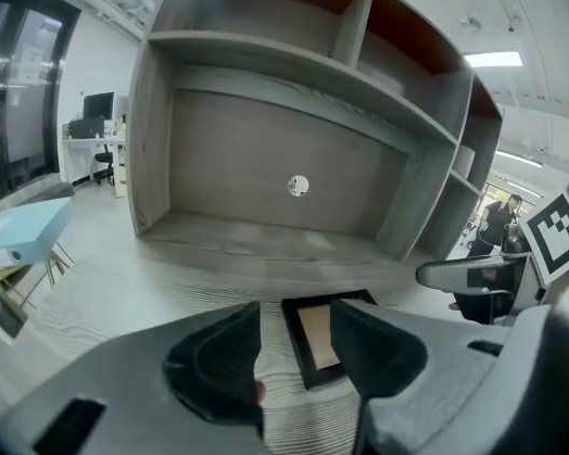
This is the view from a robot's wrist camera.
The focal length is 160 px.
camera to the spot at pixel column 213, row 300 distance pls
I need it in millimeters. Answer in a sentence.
The spot at pixel column 213, row 300 sits 200 mm from the camera.

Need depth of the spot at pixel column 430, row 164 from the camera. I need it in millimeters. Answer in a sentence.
The depth of the spot at pixel column 430, row 164 is 309 mm.

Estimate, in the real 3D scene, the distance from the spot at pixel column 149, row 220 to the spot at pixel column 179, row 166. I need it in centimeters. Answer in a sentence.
The straight-line distance between the spot at pixel column 149, row 220 and the spot at pixel column 179, row 166 is 13.6 cm.

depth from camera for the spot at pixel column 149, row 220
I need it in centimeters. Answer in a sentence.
The depth of the spot at pixel column 149, row 220 is 28.4 cm.

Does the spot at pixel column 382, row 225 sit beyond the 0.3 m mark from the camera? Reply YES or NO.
YES

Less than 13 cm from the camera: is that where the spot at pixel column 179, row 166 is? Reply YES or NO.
NO

